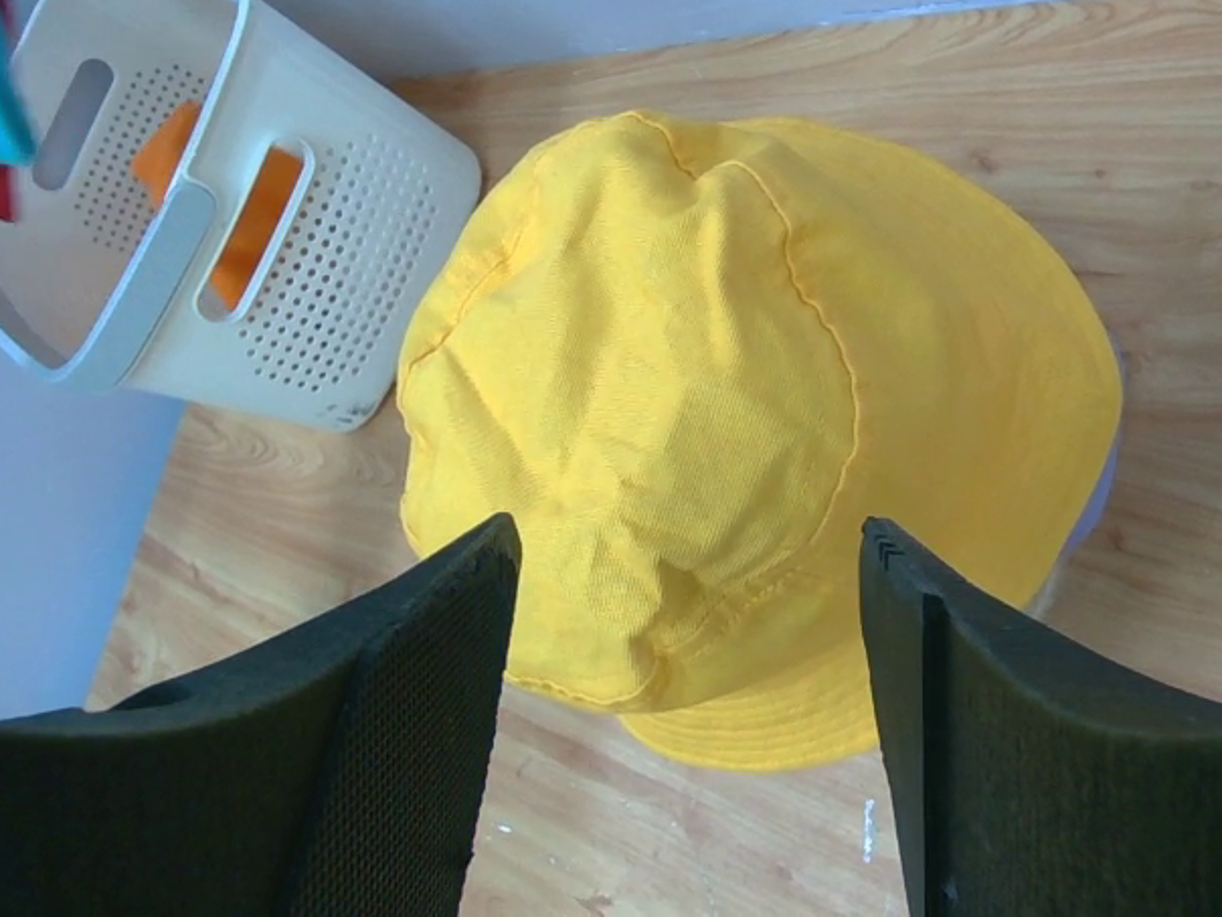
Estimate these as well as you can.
**Question:** Where along the depth axis is the yellow hat, counting from the camera?
**Answer:** 0.187 metres

**Question:** how far is it the yellow hat at (755,345) to the white perforated basket at (81,280)
**Answer:** 0.783 metres

**Question:** Determine whether the yellow hat is wider than 0.32 metres.
**Answer:** No

